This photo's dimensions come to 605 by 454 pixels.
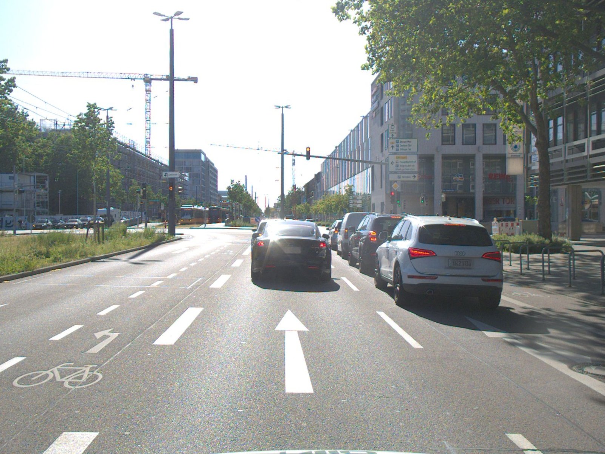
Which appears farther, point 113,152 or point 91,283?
point 113,152

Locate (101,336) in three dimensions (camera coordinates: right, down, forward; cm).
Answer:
(-254, 132, 769)

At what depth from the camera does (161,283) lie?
1369 cm

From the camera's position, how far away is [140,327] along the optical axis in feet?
27.5

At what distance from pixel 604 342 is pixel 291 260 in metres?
7.30

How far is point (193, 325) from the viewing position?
28.0 ft

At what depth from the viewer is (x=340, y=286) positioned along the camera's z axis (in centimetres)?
1375

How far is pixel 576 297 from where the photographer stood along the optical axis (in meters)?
13.4

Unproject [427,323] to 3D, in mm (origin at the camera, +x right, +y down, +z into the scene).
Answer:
(1880, 1385, 9258)

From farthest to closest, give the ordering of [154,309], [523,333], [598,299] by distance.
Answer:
[598,299], [154,309], [523,333]

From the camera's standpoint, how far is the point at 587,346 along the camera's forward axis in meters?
7.88

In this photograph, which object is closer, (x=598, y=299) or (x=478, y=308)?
(x=478, y=308)

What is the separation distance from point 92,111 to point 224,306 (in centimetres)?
1908

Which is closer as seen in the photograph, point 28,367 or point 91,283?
point 28,367

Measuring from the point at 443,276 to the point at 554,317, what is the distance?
1.92m

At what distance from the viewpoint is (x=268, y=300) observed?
11.2 meters

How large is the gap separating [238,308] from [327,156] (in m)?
32.8

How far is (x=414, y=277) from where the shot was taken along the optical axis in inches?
425

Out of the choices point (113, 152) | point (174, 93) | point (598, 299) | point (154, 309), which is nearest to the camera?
point (154, 309)

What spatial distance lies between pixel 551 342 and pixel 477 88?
2634cm

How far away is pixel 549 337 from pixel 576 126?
30.0 m

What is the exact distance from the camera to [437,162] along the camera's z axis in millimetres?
76693

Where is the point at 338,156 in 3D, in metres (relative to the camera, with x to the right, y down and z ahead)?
(2.50, -4.63, 42.37)
